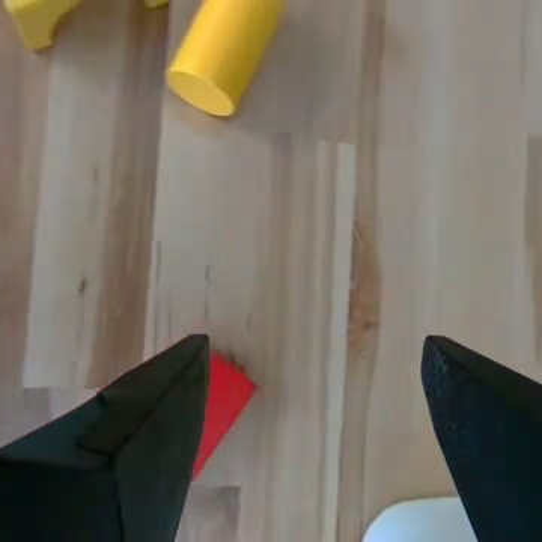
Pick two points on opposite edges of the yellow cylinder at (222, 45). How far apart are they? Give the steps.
Physical span ≈ 2.8 cm
Endpoints: (189, 29), (258, 63)
Span in the image = √((258 − 189)² + (63 − 29)²) = 77 px
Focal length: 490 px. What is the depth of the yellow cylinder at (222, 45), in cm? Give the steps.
Depth = focal length × physical span ÷ span in the image = 490 × 2.8 ÷ 77 = 17.8 cm
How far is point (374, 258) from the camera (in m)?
0.221
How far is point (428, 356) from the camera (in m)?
0.105
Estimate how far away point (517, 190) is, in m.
0.241
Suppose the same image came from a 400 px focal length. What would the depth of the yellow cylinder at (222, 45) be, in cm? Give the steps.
Depth = focal length × physical span ÷ span in the image = 400 × 2.8 ÷ 77 = 14.5 cm
